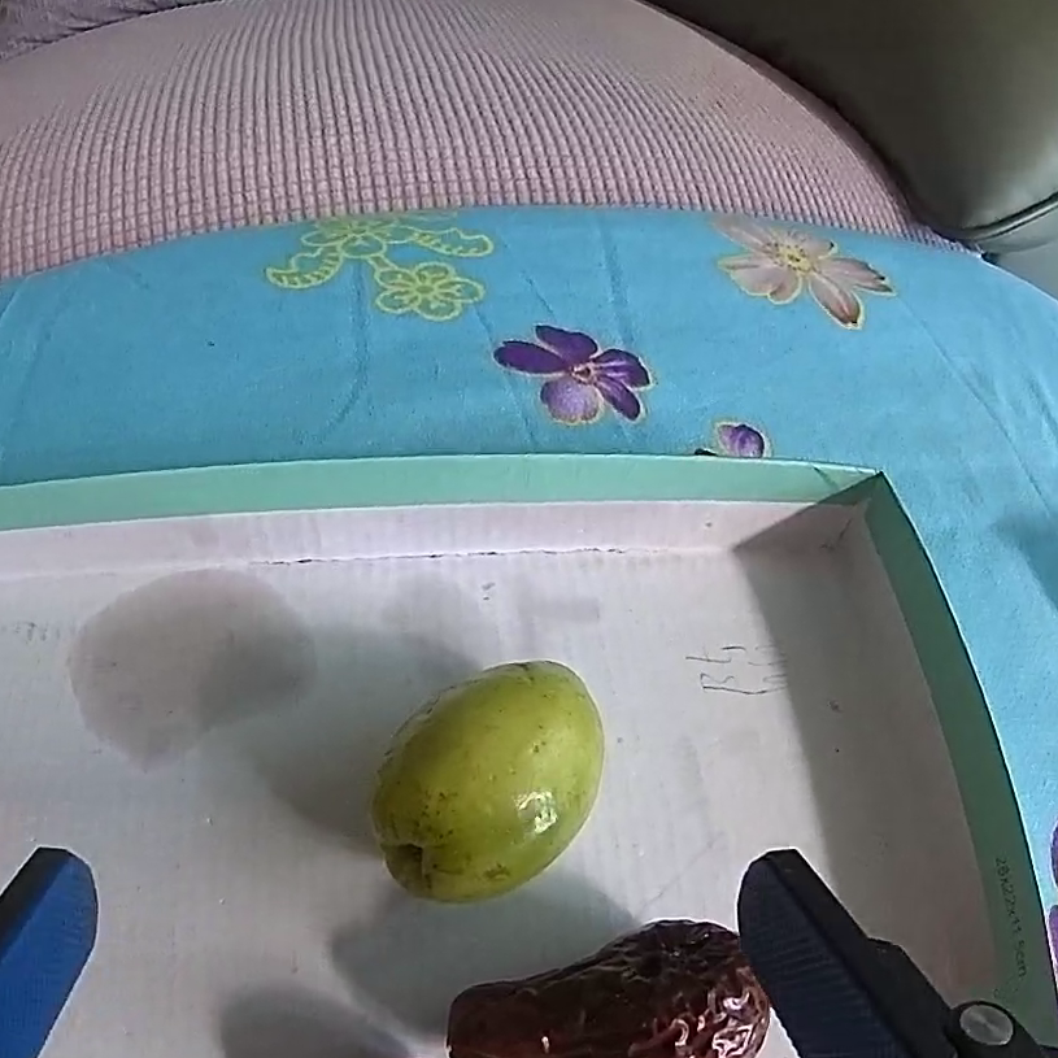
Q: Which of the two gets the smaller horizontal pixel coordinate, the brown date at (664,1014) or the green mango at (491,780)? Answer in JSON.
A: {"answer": "the green mango"}
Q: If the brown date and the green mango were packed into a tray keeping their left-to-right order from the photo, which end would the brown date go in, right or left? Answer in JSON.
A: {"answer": "right"}
